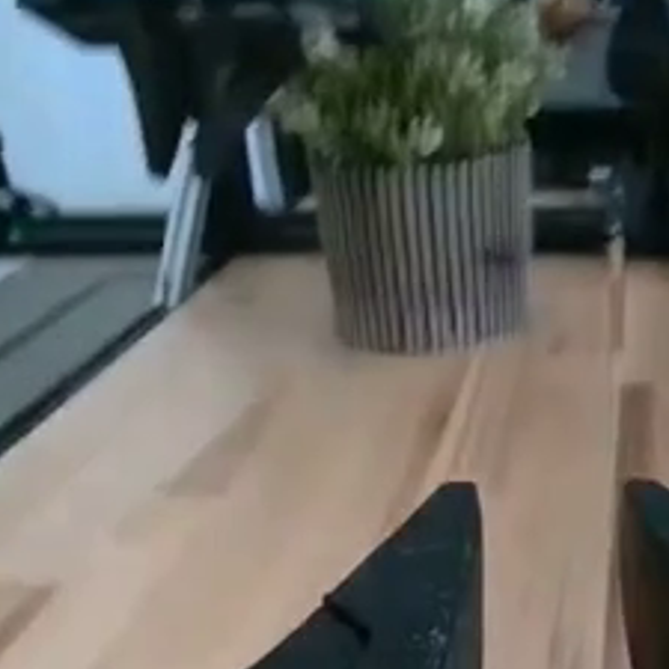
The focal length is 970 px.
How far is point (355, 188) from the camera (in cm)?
55.0
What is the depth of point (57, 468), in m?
0.48
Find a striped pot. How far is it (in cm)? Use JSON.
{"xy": [426, 230], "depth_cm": 55.2}
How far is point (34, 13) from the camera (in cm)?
46.5
